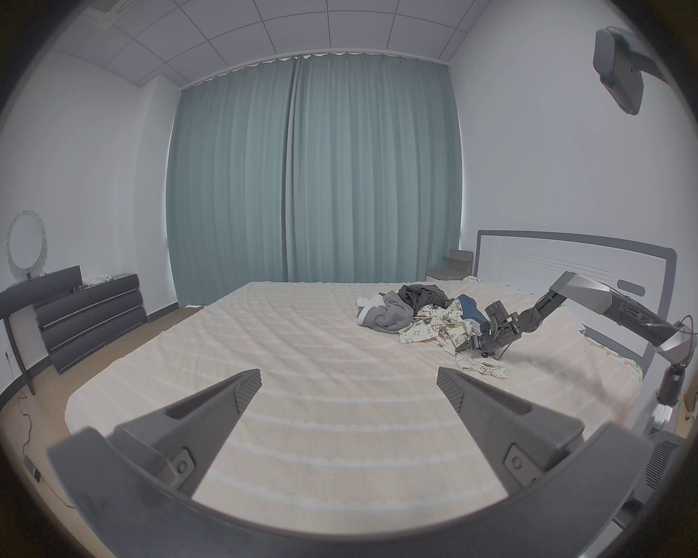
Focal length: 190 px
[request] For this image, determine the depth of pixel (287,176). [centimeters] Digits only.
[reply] 155.1
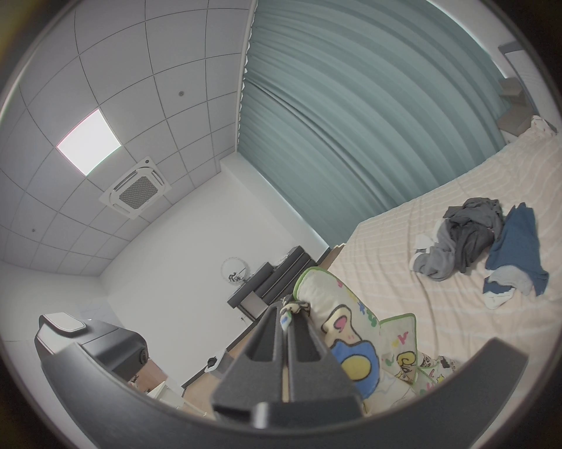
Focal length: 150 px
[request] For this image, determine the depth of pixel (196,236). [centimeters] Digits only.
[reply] 271.0
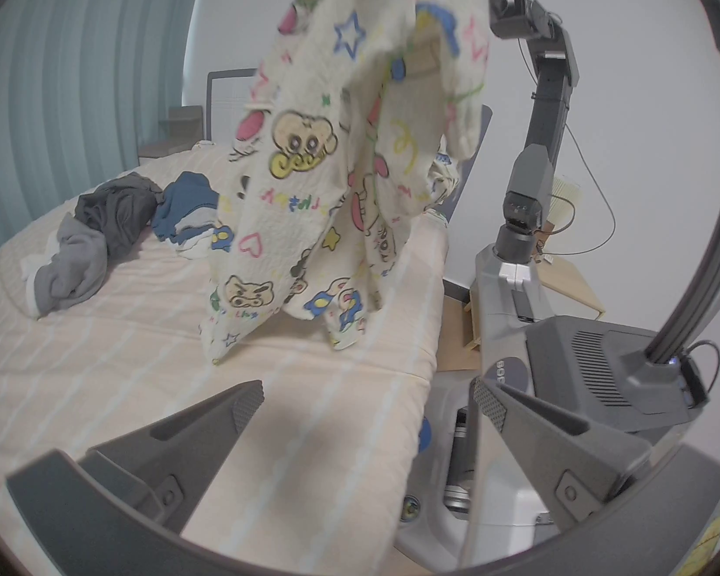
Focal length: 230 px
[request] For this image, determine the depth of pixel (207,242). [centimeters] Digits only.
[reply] 43.4
